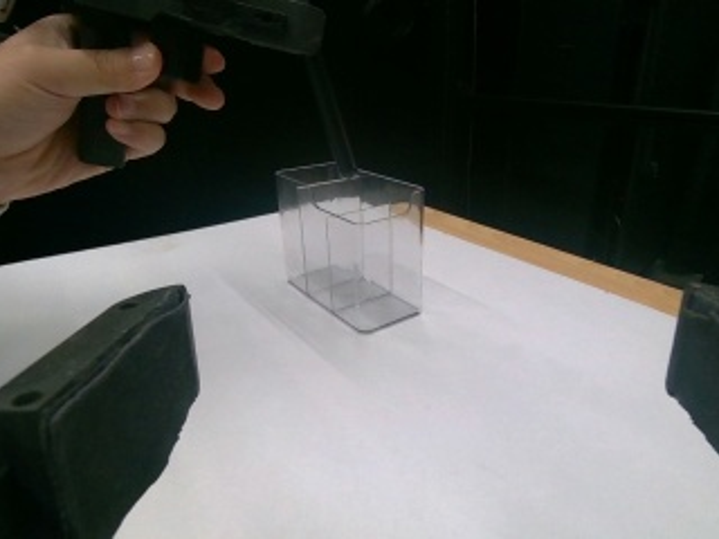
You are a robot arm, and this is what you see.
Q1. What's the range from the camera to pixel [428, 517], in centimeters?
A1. 21.7 centimeters

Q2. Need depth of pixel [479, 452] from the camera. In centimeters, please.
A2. 25.2 centimeters

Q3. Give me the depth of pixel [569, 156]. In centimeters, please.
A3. 146.2 centimeters

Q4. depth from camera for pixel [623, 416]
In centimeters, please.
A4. 27.1 centimeters

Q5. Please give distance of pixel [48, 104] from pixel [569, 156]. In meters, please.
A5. 1.474 meters

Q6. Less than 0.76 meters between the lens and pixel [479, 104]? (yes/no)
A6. no

